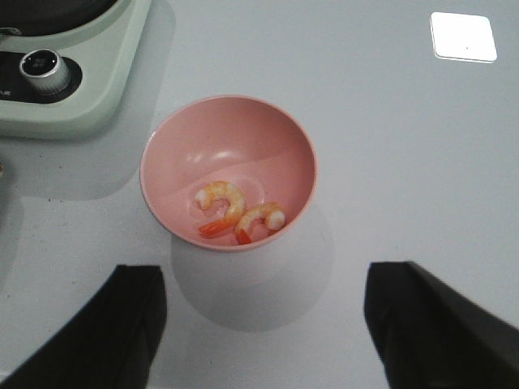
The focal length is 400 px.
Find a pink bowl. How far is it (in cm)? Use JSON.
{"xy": [240, 141], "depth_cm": 35.6}
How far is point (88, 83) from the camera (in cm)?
33.5
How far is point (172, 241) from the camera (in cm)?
33.8
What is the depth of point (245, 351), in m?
0.302
